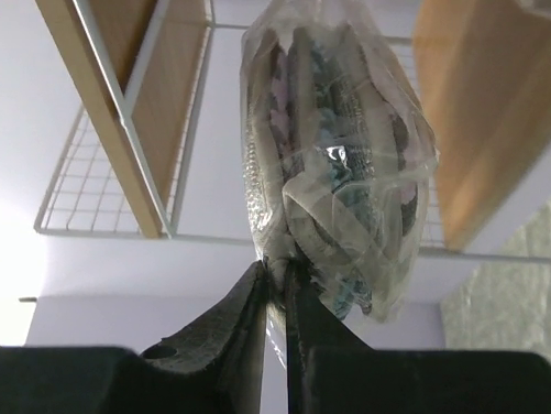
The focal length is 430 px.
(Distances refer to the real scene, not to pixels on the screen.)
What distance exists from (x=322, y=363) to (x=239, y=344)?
52mm

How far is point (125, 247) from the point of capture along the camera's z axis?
29.39 inches

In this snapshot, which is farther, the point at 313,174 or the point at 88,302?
the point at 88,302

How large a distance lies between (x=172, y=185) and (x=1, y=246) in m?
0.65

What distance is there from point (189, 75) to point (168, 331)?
0.73 metres

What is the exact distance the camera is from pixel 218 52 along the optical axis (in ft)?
1.26

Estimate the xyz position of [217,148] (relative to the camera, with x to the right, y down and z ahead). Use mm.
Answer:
(-66, -67, 497)

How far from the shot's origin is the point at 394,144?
0.14 meters

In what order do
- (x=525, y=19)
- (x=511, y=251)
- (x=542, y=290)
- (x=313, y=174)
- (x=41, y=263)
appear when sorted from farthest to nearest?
(x=41, y=263), (x=511, y=251), (x=542, y=290), (x=525, y=19), (x=313, y=174)

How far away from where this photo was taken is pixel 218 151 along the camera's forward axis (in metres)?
0.50

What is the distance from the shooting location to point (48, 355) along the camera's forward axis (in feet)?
0.11

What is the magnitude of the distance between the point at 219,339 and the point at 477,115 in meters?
0.18

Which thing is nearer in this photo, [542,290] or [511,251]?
[542,290]

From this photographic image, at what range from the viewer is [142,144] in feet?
0.65

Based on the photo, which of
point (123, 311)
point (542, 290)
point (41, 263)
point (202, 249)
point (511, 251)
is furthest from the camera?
point (123, 311)

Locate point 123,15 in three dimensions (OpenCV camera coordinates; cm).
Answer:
(-6.0, -7.6, 17.6)

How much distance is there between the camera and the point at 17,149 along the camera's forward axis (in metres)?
0.52

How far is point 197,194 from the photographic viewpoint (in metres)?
0.59

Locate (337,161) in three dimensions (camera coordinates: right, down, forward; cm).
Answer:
(1.9, -1.4, 13.3)

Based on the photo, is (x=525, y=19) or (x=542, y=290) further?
(x=542, y=290)

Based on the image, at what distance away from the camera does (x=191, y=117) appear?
29.9 centimetres

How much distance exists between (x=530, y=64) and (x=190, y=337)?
0.16m

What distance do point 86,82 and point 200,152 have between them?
353mm
